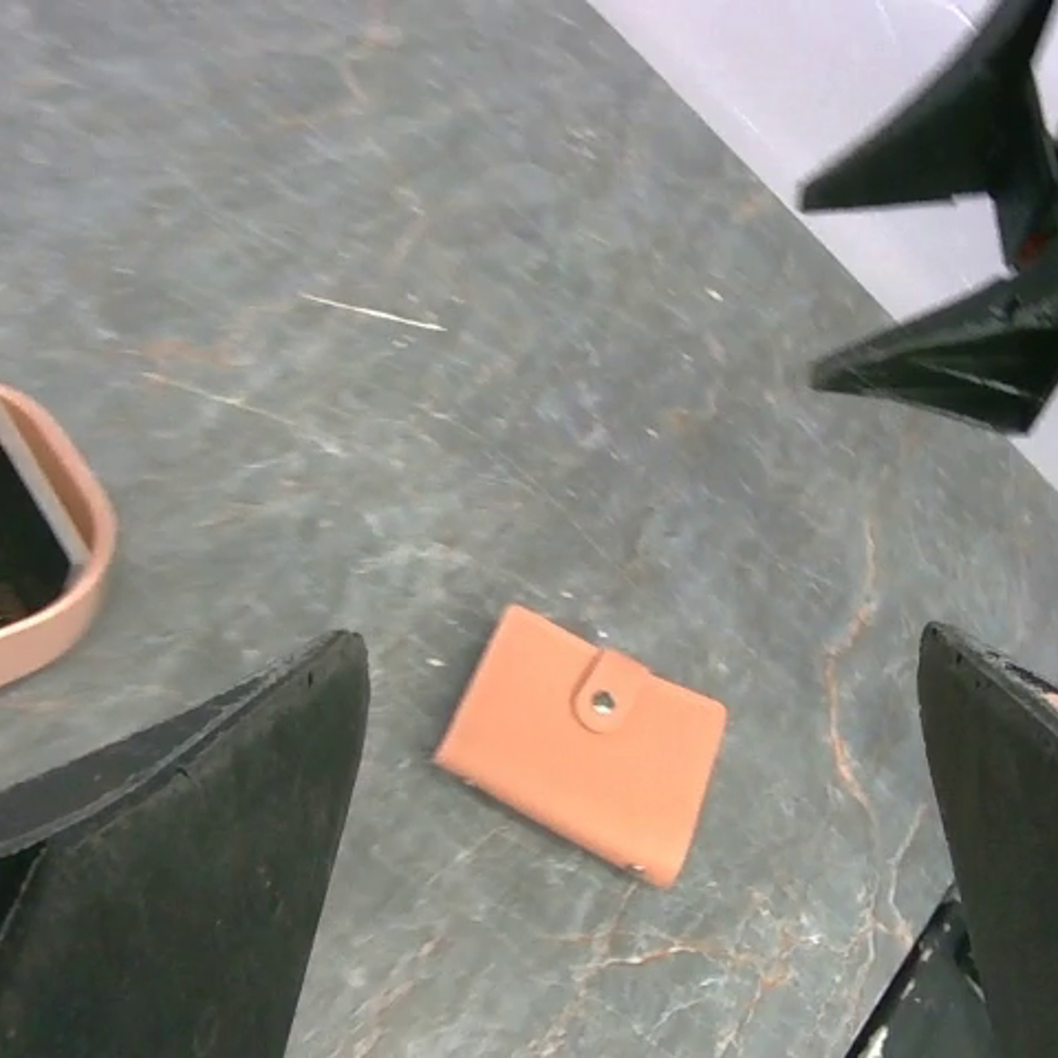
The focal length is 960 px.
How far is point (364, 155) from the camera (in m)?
0.53
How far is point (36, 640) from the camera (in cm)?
29.5
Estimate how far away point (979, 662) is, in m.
0.12
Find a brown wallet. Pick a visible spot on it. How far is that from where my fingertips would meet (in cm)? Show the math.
Where the fingertips would meet: at (639, 651), depth ≈ 14.9 cm
Brown wallet: at (580, 739), depth ≈ 37.7 cm
Ahead = object depth - fingertip depth = 37.7 - 14.9 = 22.8 cm
Right of the fingertips ≈ -2.6 cm
Down from the fingertips ≈ 6.3 cm
Total distance = √(ahead² + right² + down²) = √(22.8² + (-2.6)² + 6.3²) = 23.8 cm
